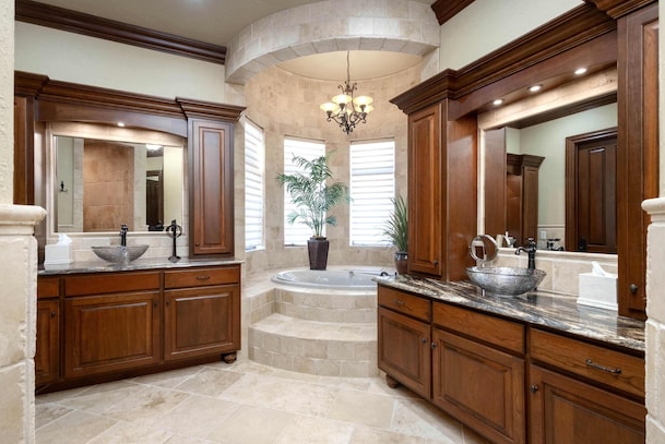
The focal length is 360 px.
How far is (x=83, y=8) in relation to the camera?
9.80 feet

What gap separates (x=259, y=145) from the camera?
5.05 m

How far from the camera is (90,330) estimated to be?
108 inches

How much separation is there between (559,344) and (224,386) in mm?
2374

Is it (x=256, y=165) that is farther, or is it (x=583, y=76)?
(x=256, y=165)

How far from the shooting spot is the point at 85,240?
325cm

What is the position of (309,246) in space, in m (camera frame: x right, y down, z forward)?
(-0.33, 0.35, 5.11)

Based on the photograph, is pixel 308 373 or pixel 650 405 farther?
pixel 308 373

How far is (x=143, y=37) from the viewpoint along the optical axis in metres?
3.31

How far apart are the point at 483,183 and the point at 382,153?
9.65 ft

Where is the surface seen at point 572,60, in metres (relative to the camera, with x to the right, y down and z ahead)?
(1.33, -0.90, 1.99)

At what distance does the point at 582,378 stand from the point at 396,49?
2.69 meters

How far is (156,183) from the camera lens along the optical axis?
3556 mm

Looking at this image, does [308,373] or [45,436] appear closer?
[45,436]

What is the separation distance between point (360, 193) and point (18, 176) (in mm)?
4118

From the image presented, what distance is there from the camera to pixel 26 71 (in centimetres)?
289

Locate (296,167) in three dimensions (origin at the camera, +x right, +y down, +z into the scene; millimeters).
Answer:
(-557, -841, 5477)

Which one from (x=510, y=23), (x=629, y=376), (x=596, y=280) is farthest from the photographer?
(x=510, y=23)

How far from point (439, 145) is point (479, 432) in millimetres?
1909

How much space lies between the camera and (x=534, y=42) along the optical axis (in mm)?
2132

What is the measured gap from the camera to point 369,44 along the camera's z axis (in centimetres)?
301

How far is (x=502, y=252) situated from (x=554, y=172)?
2.11 feet

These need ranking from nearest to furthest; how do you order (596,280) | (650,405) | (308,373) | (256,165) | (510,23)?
(650,405)
(596,280)
(510,23)
(308,373)
(256,165)
